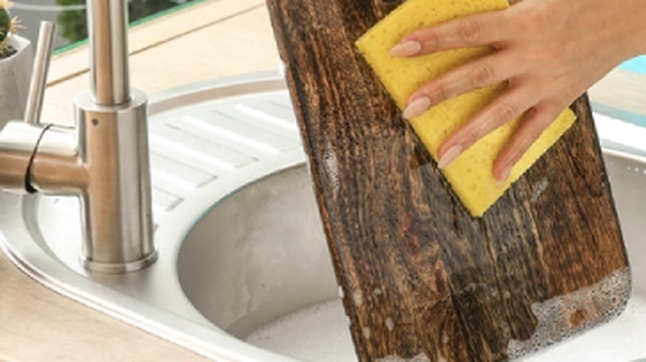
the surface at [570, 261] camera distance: 5.7 feet.
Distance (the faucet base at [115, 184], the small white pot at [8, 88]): 0.6 feet.
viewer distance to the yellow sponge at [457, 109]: 5.5 feet.
